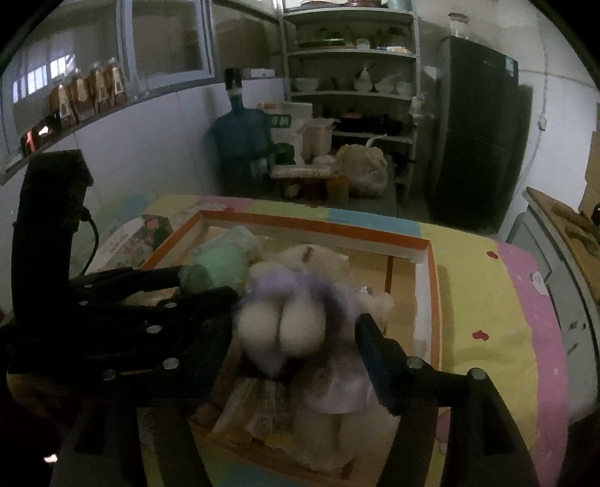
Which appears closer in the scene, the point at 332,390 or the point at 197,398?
the point at 197,398

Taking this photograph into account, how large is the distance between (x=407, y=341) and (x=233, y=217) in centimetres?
24.4

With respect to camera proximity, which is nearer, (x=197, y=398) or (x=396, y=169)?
(x=197, y=398)

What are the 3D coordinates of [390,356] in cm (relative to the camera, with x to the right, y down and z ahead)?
(3.7, 3.9, 7.8)

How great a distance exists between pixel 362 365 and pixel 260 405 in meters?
0.063

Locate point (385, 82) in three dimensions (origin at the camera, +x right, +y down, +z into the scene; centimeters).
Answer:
(66.0, -126.8, 123.7)

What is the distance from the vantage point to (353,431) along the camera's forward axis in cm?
8.9

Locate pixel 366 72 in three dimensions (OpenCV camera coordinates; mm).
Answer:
(520, -1342, 1226)

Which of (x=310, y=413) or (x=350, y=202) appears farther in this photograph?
(x=350, y=202)

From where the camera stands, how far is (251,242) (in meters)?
0.242

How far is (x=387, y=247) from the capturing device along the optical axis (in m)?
0.237

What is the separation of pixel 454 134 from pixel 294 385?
172.0 cm

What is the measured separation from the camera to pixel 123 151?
51.5 centimetres

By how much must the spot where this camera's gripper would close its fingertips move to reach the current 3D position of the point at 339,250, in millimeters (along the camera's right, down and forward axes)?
(48, -43, 126)

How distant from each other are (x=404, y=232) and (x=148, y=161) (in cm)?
78.3

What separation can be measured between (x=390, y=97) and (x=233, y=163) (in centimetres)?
125.5

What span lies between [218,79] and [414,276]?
1.238m

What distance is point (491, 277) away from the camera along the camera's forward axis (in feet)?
0.668

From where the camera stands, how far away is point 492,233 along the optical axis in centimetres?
147.7

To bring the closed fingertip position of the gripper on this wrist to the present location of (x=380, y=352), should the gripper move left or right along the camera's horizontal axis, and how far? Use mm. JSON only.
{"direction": "right", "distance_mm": 33}

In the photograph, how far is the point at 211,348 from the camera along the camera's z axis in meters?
0.084

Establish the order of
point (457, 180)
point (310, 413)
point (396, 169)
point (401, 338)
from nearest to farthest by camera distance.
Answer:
point (310, 413) < point (401, 338) < point (457, 180) < point (396, 169)

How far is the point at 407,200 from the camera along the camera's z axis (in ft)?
5.801

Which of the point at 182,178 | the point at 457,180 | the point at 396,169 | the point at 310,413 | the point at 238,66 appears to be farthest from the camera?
the point at 396,169

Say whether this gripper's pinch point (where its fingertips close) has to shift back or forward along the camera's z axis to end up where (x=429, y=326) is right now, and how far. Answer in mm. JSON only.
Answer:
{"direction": "forward", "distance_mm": 31}

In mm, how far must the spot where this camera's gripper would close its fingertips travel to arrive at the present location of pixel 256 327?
36

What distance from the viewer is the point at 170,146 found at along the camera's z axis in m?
0.695
